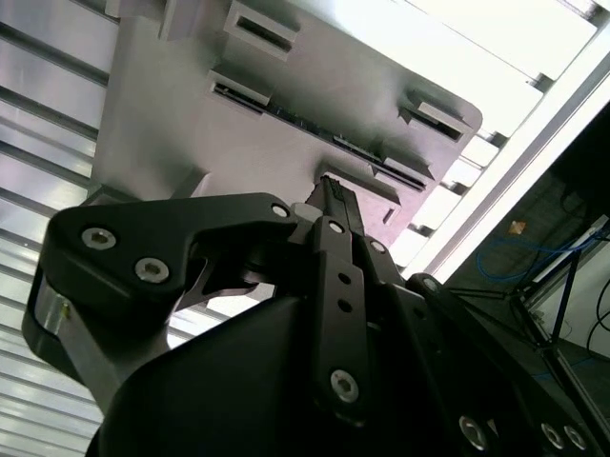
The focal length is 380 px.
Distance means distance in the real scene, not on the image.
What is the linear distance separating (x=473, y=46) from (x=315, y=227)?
165mm

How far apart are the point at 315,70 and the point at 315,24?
0.080 feet

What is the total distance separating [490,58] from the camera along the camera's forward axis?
0.709ft

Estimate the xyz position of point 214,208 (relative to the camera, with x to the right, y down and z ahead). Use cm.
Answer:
(-2.4, -0.5, 10.4)

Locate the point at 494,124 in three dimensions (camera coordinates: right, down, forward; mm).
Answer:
(120, -64, 236)

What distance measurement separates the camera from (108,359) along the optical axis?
0.068m

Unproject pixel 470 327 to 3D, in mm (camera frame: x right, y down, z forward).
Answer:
(49, 30, 110)

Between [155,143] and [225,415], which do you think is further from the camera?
[155,143]

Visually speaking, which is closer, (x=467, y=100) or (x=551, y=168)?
(x=467, y=100)

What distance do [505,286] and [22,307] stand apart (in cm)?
140.2

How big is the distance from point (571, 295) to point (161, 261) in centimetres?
144.1

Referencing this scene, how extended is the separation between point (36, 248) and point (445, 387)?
0.342m

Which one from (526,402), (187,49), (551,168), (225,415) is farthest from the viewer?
(551,168)

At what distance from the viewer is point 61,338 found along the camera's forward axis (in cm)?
8.0

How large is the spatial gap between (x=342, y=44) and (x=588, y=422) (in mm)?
1066

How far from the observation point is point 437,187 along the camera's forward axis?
26.0 centimetres

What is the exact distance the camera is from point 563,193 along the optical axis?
1.134 meters

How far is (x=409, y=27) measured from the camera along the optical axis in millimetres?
209

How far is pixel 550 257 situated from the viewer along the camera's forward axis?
4.057ft

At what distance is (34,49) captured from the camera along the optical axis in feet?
0.756

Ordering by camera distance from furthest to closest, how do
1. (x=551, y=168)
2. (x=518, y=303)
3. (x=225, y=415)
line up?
(x=518, y=303) > (x=551, y=168) > (x=225, y=415)

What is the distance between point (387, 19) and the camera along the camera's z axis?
0.682ft

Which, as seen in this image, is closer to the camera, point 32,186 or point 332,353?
point 332,353
